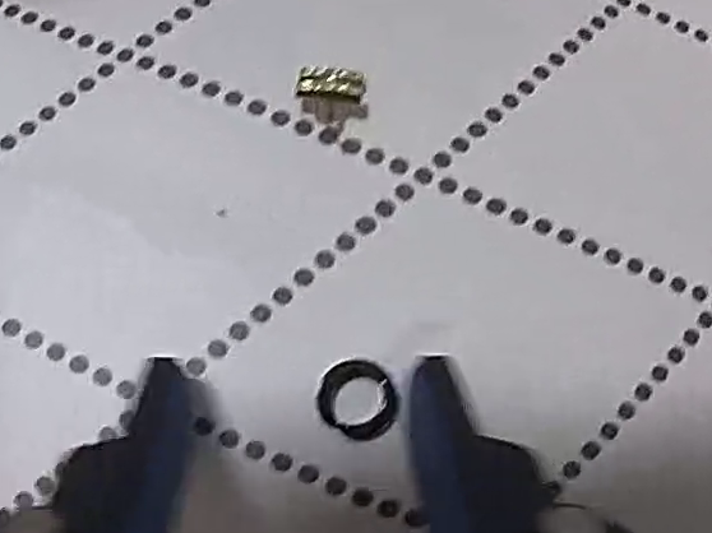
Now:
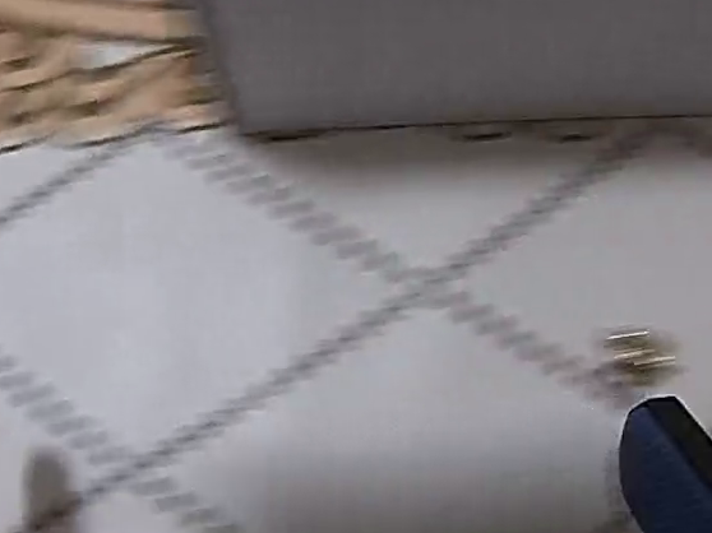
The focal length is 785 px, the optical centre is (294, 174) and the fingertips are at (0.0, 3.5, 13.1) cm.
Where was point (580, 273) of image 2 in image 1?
[269, 28]
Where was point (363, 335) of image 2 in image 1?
[62, 106]
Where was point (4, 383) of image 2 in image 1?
out of view
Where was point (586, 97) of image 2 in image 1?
out of view
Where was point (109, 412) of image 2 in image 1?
out of view
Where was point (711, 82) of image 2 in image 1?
out of view
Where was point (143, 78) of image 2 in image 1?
out of view
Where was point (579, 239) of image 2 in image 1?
out of view
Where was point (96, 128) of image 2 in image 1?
out of view
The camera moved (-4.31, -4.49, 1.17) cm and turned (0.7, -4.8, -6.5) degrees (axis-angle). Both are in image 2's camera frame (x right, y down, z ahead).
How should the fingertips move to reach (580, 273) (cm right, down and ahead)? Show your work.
In image 1: (269, 28)
Lens distortion: noticeable, but triangulation still works here
Corrected for the turn = (269, 28) rotated by (-0.7, 4.8, 6.5) degrees = (351, 39)
Parallax in y = 39 - 273 = -234 px
Pixels from centre = 39 - 174 = -135 px
Depth = (focal length · move down - pixels from centre · move ahead) / parallax = (785 · (-4.49) - (-135) · 1.17) / (-234) = (-3524.65 - (-157.95)) / (-234) = -3366.7 / (-234) = 14.4 cm
Right of the camera ≈ 5.5 cm
Down from the camera ≈ 1.9 cm
Offset = (right, down, depth) - fingertips = (5.5, 1.9, 14.4) - (0.0, 3.5, 13.1) = (5.5, -1.6, 1.3) cm
Is that point where the fingertips would close? no
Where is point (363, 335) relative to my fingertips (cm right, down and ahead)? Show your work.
In image 1: (62, 106)
Lens distortion: small
Corrected for the turn = (62, 106) rotated by (-0.7, 4.8, 6.5) degrees = (140, 95)
Parallax in y = 95 - 335 = -240 px
Pixels from centre = 95 - 174 = -79 px
Depth = (focal length · move down - pixels from centre · move ahead) / parallax = (785 · (-4.49) - (-79) · 1.17) / (-240) = (-3524.65 - (-92.43)) / (-240) = -3432.22 / (-240) = 14.3 cm
Right of the camera = (x - centre x) · depth / focal length = (363 - 294) · 14.3 / 785 = 1.3 cm
Down from the camera = (y - centre y) · depth / focal length = (335 - 174) · 14.3 / 785 = 2.9 cm
Offset = (right, down, depth) - fingertips = (1.3, 2.9, 14.3) - (0.0, 3.5, 13.1) = (1.3, -0.6, 1.2) cm
Is that point where the fingertips would close? maybe
